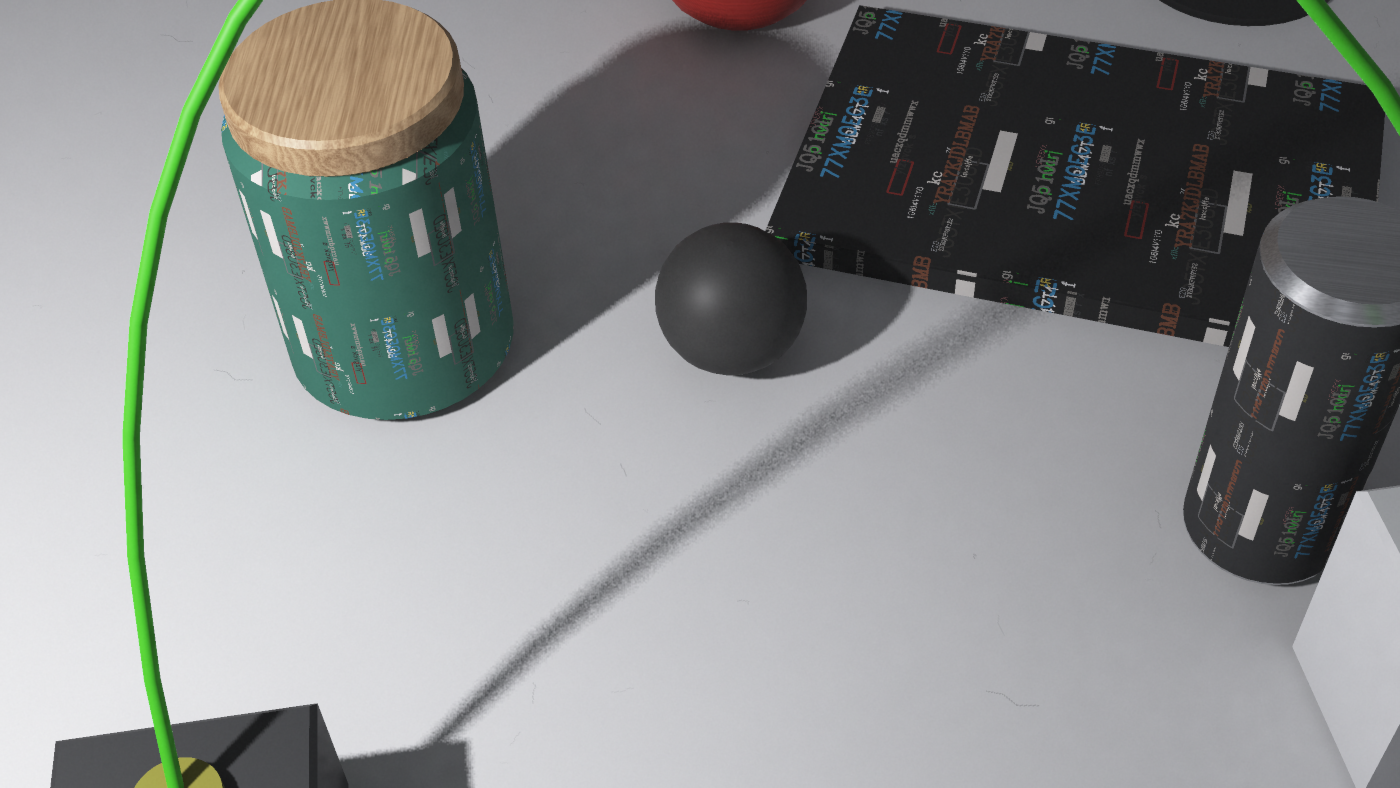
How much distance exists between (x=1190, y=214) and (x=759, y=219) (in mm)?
173

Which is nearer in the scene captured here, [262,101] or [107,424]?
[262,101]

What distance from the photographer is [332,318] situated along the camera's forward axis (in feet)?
1.944

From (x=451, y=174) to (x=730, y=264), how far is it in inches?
4.17

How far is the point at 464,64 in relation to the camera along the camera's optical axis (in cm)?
78.0

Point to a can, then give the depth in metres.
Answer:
(1301, 392), 0.504 metres

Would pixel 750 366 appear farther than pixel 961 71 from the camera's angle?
No

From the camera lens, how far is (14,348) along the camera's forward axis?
67.0cm

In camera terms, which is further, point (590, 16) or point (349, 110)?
point (590, 16)

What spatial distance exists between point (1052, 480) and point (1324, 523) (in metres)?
0.097

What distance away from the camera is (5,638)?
1.900 feet

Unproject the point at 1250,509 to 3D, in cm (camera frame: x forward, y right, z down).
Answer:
(54.9, 17.7, 3.7)

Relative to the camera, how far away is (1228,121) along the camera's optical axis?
0.717 m

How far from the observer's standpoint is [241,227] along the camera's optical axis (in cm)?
71.2

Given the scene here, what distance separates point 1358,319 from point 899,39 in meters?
0.329

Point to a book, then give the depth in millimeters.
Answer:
[1064, 170], 700 millimeters

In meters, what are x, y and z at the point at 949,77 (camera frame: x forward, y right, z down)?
(0.743, 0.109, -0.138)

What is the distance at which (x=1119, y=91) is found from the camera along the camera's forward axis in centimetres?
73.3

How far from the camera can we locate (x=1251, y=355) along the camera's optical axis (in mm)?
513
